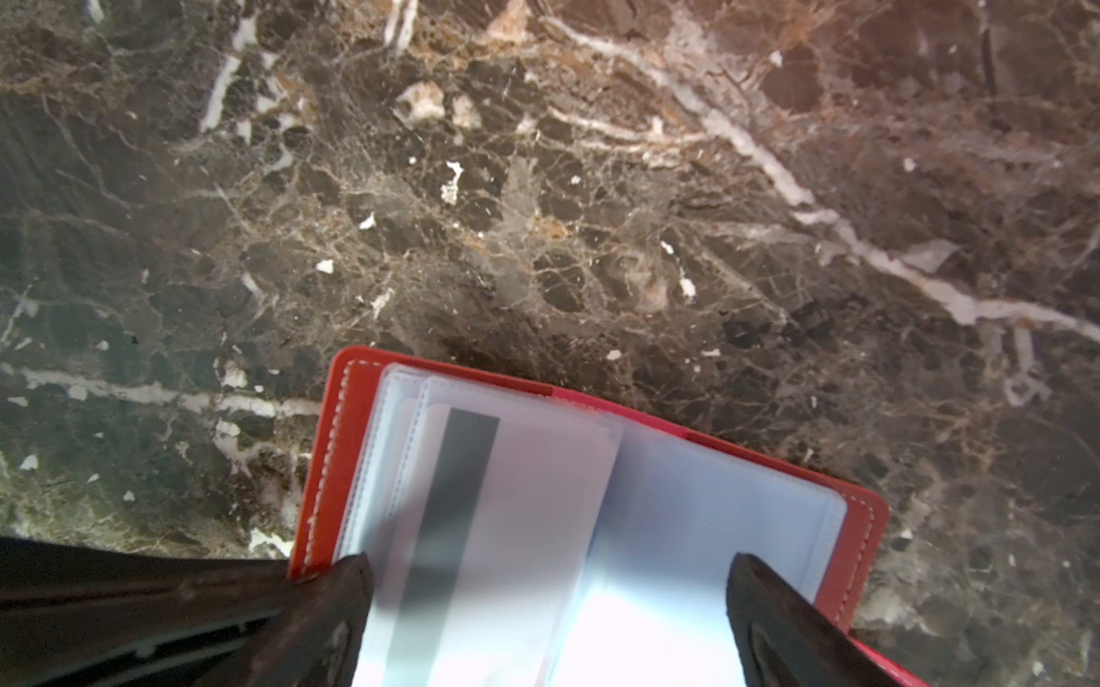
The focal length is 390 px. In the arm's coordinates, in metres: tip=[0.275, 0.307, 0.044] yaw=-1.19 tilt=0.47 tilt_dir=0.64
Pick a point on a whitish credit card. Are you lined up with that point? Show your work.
Whitish credit card: pixel (517, 492)
Spot straight below the gripper: (552, 550)
Gap right in the image ≈ -0.010 m
Gap up in the image ≈ 0.016 m
Image right, in the arm's axes = (cos(yaw), sin(yaw)) = (cos(-1.19), sin(-1.19)) = (0.372, -0.928)
Image up, in the arm's axes = (-sin(yaw), cos(yaw)) = (0.928, 0.372)
Move = gap right × image right + gap up × image up = -0.010 × (0.372, -0.928) + 0.016 × (0.928, 0.372) = (0.011, 0.015) m
Target = tip + move = (0.275, 0.307) + (0.011, 0.015) = (0.286, 0.322) m
Distance to move = √(0.011² + 0.015²) = 0.019 m
Lined up (within 0.02 m)? 0.019 < 0.02, so yes
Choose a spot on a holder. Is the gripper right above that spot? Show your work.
Holder: pixel (357, 427)
Spot straight below the gripper: (552, 550)
Gap right in the image ≈ -0.046 m
Gap up in the image ≈ 0.033 m
Image right, in the arm's axes = (cos(yaw), sin(yaw)) = (cos(-1.19), sin(-1.19)) = (0.372, -0.928)
Image up, in the arm's axes = (-sin(yaw), cos(yaw)) = (0.928, 0.372)
Move = gap right × image right + gap up × image up = -0.046 × (0.372, -0.928) + 0.033 × (0.928, 0.372) = (0.014, 0.055) m
Target = tip + move = (0.275, 0.307) + (0.014, 0.055) = (0.289, 0.362) m
Distance to move = √(0.014² + 0.055²) = 0.057 m
Lined up (within 0.02 m)? 0.057 ≥ 0.02, so no
